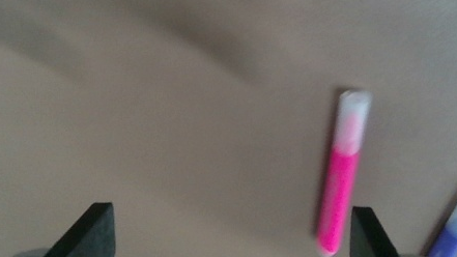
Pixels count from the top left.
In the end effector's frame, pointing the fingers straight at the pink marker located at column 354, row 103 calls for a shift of 6.4 centimetres right and 4.4 centimetres up.
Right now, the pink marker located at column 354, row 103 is 9.8 centimetres from the gripper tips.
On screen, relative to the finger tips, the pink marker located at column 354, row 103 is higher.
